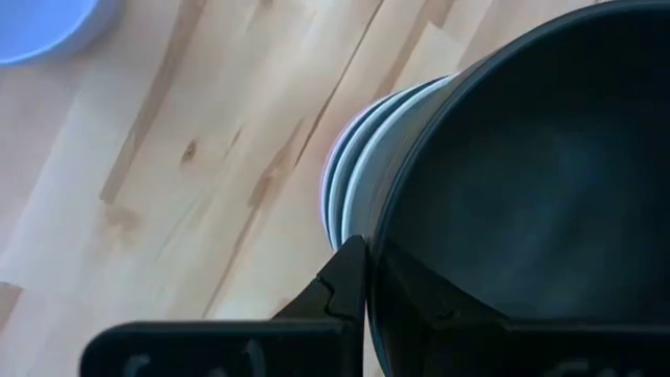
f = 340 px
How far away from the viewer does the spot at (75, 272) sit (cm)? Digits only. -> 28.7
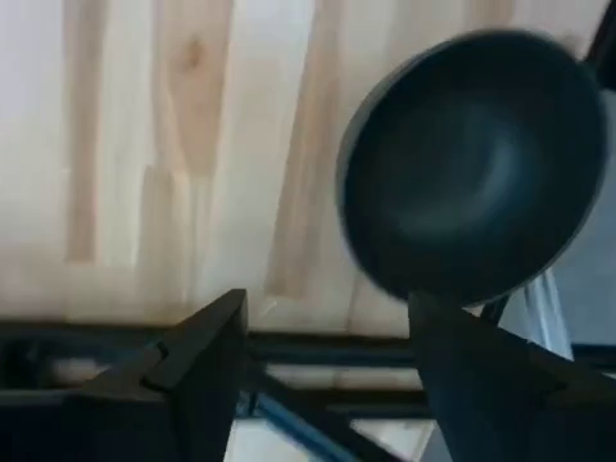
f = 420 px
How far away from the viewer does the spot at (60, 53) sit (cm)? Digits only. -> 21.8
